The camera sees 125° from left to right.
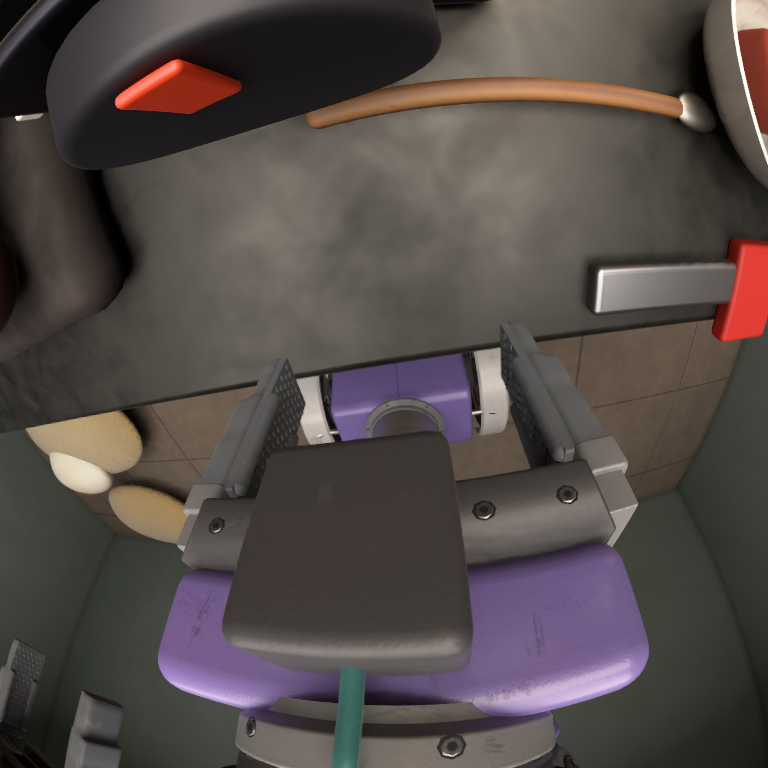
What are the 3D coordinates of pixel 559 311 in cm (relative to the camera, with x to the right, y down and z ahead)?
(13.3, -5.5, 24.1)

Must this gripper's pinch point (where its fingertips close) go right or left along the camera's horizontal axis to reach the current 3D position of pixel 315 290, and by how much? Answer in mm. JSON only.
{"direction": "left", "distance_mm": 53}

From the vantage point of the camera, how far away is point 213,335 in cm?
26.0

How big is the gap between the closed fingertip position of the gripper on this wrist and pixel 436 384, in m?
0.686

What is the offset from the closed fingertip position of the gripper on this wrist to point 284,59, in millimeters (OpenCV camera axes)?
(-25, -57, -111)

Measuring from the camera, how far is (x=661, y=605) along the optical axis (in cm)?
118.4

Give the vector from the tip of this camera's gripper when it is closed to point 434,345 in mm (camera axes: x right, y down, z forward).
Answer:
(33, -21, 104)

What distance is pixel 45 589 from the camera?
1385mm

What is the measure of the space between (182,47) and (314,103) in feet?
0.269

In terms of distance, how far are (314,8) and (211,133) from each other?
0.081m

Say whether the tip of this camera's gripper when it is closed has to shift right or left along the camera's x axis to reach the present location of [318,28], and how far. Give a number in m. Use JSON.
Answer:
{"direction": "left", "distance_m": 0.016}

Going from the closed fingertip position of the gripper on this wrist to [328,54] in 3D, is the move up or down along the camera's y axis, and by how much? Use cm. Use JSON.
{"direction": "up", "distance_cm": 6.1}

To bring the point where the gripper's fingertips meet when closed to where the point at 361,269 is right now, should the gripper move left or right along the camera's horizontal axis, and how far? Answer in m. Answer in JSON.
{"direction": "left", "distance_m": 0.021}

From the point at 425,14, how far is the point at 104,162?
88mm

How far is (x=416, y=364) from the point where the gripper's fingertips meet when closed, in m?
0.725

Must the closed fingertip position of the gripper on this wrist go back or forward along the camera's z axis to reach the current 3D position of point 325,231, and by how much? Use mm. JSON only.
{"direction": "forward", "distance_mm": 55}

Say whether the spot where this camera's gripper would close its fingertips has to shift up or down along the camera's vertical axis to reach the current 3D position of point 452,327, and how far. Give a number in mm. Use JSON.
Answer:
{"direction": "up", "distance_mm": 33}

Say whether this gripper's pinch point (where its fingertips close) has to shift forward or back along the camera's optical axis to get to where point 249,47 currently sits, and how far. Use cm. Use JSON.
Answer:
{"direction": "back", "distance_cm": 12.1}

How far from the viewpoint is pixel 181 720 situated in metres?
1.083

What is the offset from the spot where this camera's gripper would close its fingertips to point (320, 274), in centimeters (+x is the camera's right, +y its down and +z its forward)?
(-4.9, -6.7, 7.3)
